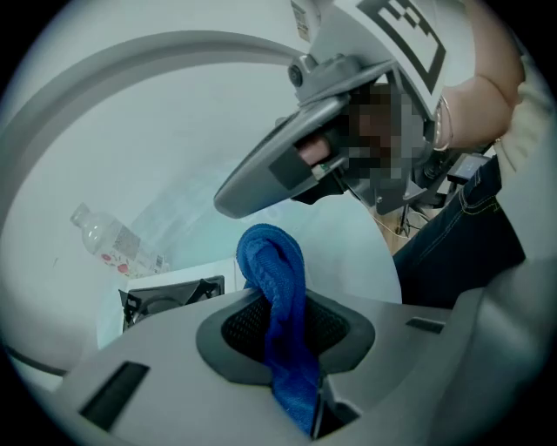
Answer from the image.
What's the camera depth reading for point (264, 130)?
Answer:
roughly 100.1 centimeters
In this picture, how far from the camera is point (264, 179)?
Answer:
roughly 6.9 centimeters
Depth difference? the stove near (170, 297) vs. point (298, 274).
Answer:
roughly 4.1 centimeters
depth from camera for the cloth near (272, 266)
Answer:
roughly 8.3 centimeters
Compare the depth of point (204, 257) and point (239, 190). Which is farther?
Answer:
point (204, 257)
